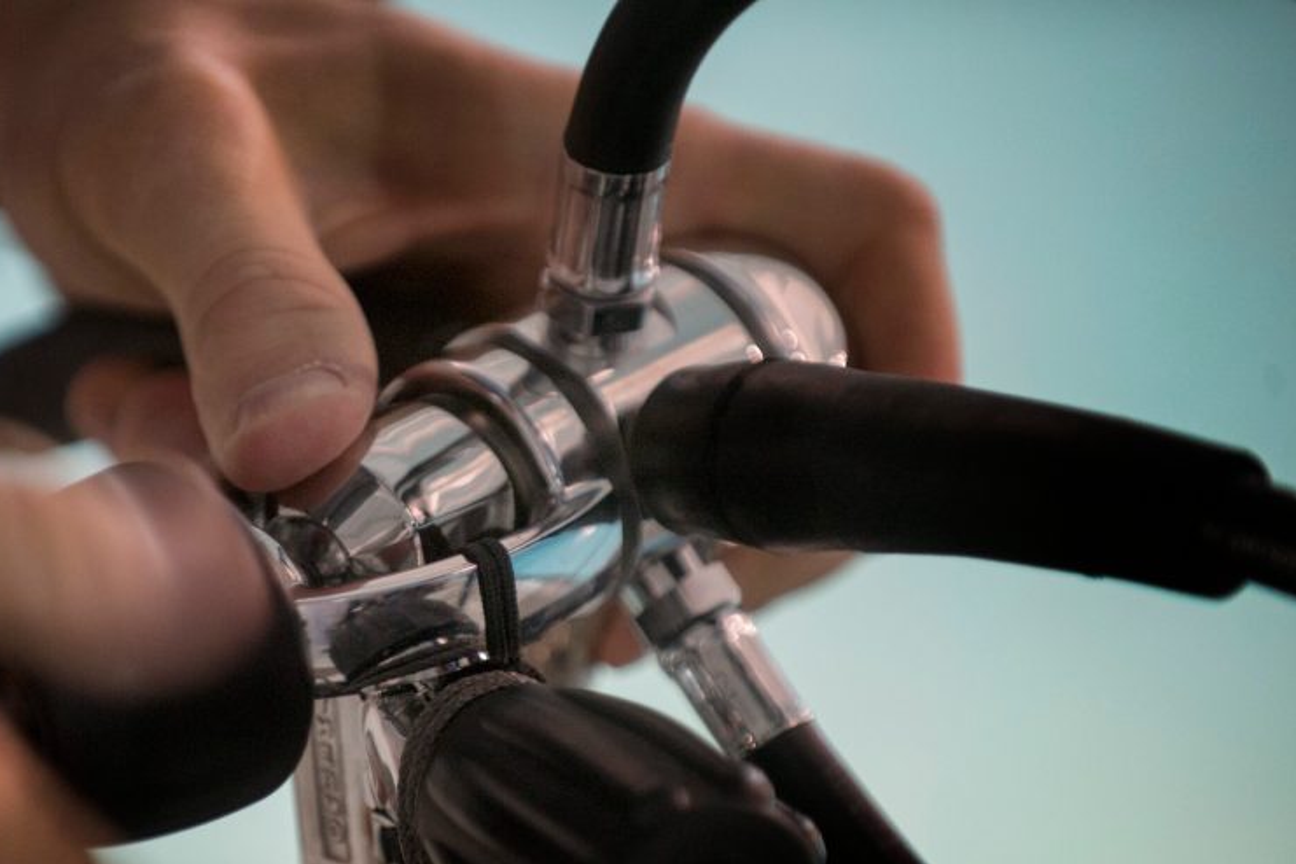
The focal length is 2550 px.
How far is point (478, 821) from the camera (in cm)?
32.0
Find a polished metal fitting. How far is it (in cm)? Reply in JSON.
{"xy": [604, 252], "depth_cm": 39.2}
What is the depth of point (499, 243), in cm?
52.4
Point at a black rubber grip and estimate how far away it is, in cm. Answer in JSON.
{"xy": [936, 474], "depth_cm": 32.9}
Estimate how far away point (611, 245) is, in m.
0.392
